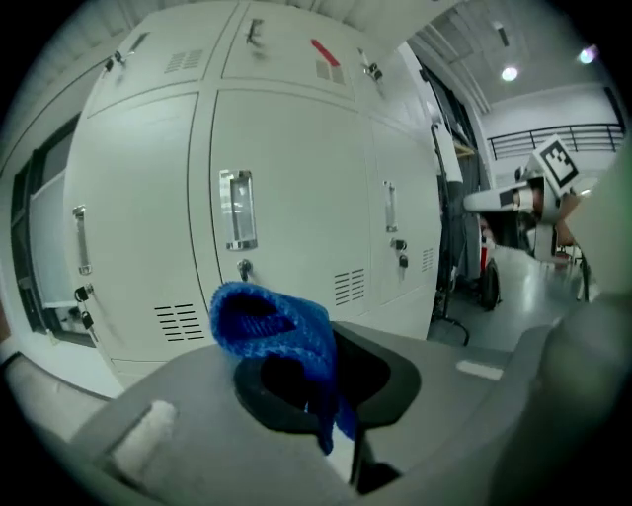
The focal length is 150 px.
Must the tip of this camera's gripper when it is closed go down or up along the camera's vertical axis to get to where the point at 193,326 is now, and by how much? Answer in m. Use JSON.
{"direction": "down", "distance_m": 0.058}

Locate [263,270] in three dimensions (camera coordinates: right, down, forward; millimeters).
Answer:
(-78, 28, 205)

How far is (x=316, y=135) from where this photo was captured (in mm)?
211

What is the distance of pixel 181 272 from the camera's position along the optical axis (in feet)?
0.515

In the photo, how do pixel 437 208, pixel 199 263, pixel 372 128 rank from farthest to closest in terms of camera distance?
1. pixel 437 208
2. pixel 372 128
3. pixel 199 263

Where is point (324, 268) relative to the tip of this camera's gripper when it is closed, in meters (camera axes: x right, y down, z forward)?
(0.003, -0.024, 0.135)

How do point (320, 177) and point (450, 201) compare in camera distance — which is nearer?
point (320, 177)

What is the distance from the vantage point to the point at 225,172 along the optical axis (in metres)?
0.167

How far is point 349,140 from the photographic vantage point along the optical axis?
0.237 metres

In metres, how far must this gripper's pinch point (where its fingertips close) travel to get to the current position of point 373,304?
0.236

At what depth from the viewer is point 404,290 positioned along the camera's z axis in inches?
13.66

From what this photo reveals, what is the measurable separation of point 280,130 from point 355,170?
0.145 metres

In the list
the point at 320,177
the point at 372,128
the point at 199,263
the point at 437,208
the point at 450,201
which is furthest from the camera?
the point at 450,201

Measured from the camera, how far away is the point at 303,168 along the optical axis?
21.1cm

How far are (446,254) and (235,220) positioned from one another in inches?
44.27

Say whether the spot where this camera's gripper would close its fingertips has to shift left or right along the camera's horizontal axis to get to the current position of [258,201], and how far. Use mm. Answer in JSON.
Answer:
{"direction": "left", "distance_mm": 89}

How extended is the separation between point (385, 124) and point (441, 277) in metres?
0.939

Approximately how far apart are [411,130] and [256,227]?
1.578 ft

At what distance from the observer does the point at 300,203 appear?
0.216 m

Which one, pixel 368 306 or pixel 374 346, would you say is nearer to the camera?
pixel 374 346

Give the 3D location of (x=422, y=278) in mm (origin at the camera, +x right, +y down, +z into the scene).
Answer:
(305, 81, 382)

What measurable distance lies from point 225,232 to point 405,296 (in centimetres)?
42.2

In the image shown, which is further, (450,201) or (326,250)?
(450,201)

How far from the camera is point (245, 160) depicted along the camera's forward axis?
0.175 m

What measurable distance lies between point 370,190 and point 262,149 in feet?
0.666

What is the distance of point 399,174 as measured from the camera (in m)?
0.300

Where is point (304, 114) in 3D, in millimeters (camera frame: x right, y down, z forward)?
(-22, -228, 197)
